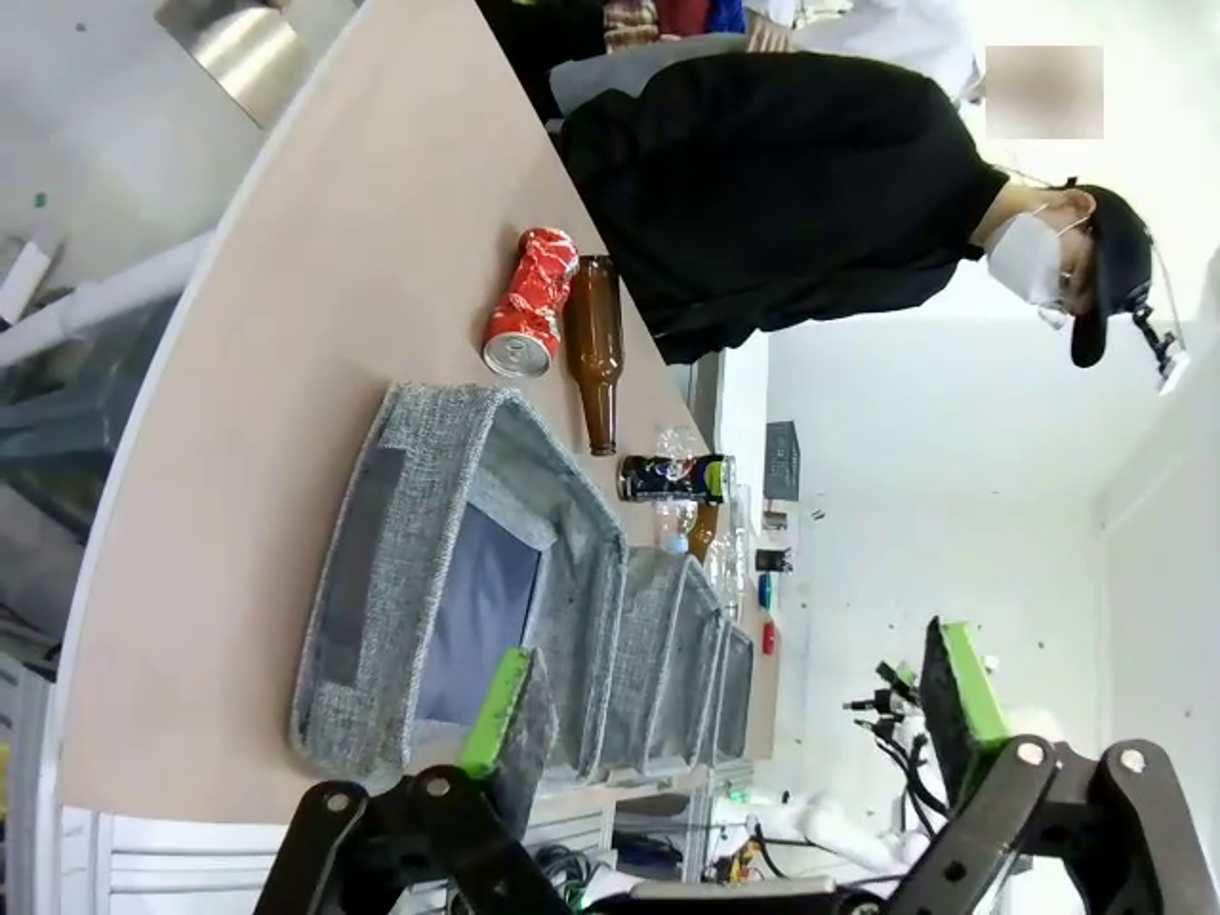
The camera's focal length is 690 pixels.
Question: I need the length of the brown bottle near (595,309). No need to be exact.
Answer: 8 inches or so.

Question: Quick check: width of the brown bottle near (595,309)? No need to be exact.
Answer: About 2 inches.

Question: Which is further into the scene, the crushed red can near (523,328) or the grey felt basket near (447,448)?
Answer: The crushed red can is further away.

